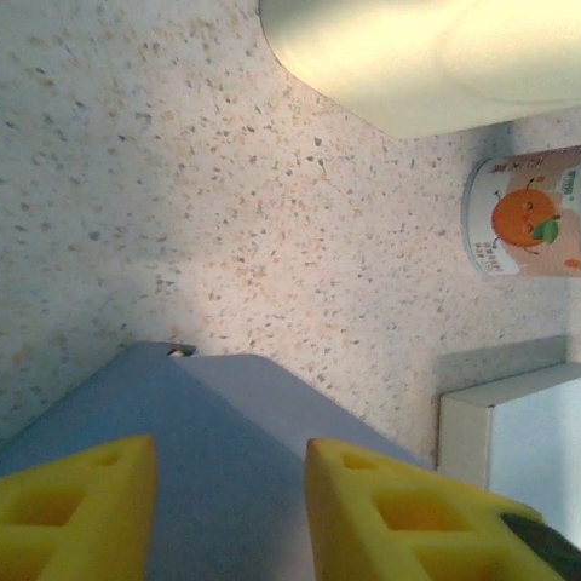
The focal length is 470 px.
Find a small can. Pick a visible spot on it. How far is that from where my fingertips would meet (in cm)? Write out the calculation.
Where the fingertips would meet: pixel (230, 463), depth ≈ 9.3 cm
Small can: pixel (536, 208), depth ≈ 24.7 cm
Ahead = object depth - fingertip depth = 24.7 - 9.3 = 15.4 cm
Right of the fingertips ≈ 16.4 cm
Down from the fingertips ≈ -7.7 cm
Distance = √(ahead² + right² + down²) = √(15.4² + 16.4² + (-7.7)²) = 23.8 cm
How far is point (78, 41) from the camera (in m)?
0.145
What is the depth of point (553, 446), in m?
0.300
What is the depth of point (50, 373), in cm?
14.6
